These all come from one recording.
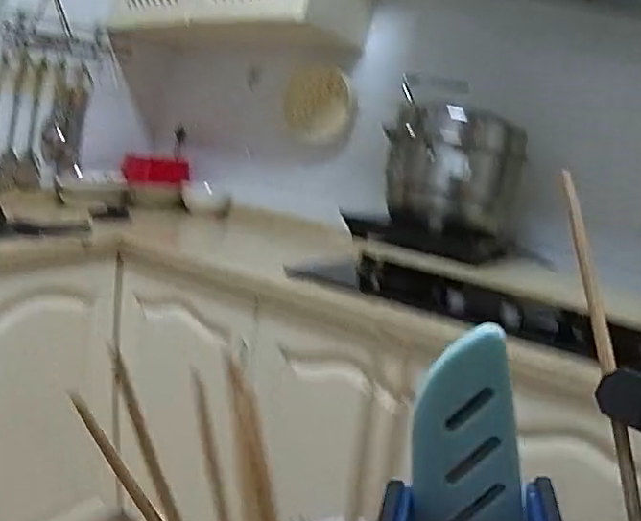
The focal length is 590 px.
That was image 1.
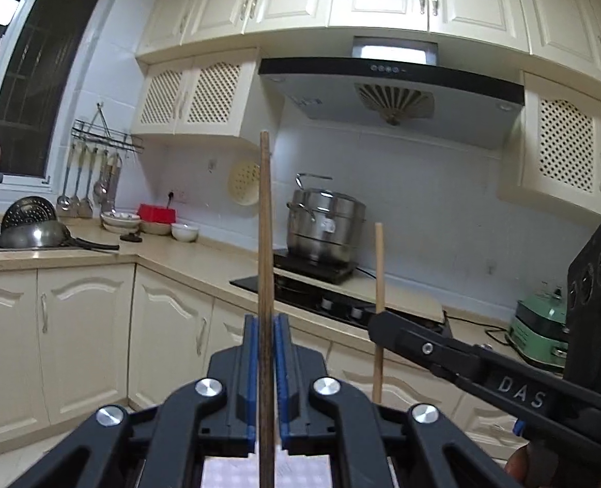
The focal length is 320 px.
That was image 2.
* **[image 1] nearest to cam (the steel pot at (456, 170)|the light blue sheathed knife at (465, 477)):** the light blue sheathed knife
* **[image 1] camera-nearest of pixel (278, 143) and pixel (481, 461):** pixel (481, 461)
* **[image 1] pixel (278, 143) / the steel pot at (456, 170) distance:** 77 cm
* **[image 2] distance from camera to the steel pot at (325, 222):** 107 cm
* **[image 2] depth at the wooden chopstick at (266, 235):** 16 cm
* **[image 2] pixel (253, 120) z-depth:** 131 cm
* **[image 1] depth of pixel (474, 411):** 12 cm
